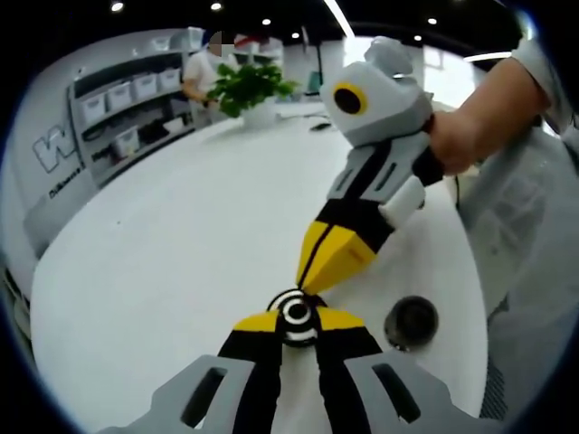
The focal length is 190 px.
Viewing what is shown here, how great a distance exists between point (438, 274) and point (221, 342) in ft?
0.672

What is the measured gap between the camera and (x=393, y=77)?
0.095 metres

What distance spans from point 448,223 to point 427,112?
0.165m

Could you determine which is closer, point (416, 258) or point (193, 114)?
point (416, 258)

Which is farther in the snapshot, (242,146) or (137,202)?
(242,146)

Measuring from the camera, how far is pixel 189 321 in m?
0.136

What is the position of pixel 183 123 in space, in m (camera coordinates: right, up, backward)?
(-1.505, 1.334, -2.017)

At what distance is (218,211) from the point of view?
0.264 metres

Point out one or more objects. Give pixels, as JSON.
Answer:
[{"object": "black rubber ring", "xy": [298, 312]}]

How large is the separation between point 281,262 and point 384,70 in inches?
7.34

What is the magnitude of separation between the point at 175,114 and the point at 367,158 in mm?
2913

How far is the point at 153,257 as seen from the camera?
0.653ft

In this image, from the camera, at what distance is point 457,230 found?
0.186 metres

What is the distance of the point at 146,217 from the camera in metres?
0.279

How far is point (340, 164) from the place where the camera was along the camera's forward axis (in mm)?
347

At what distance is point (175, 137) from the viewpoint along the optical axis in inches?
79.30

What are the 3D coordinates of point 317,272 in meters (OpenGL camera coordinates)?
(0.013, -0.029, -0.110)
